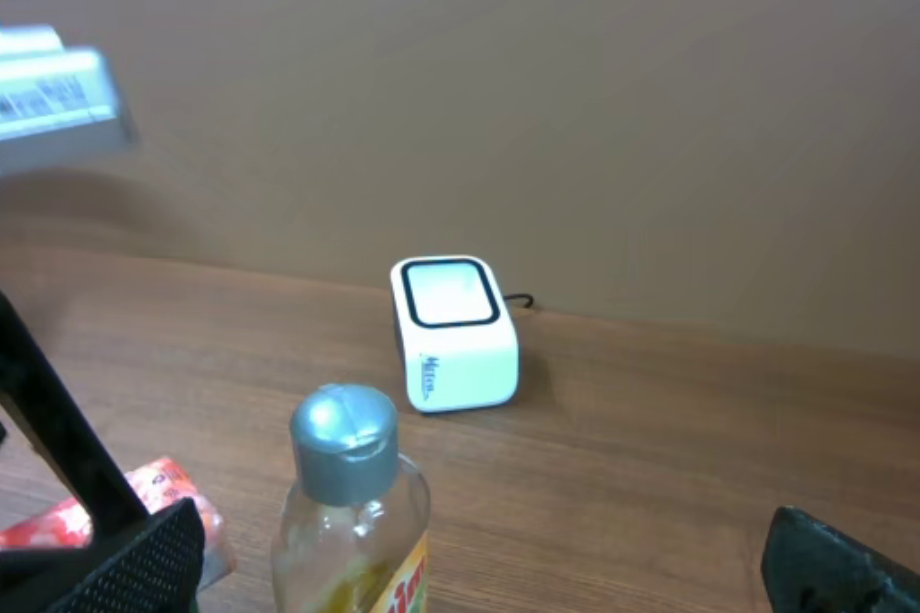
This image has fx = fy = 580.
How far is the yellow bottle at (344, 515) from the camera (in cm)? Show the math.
True span ≈ 4.6 cm
Endpoints: (282, 515), (427, 515)
Span in the image = 427 - 282 = 145 px
Depth = focal length * true span / span in the image = 580 * 4.6 / 145 = 18.4 cm
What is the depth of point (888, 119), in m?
0.491
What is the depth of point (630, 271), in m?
0.606
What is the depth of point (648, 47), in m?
0.513
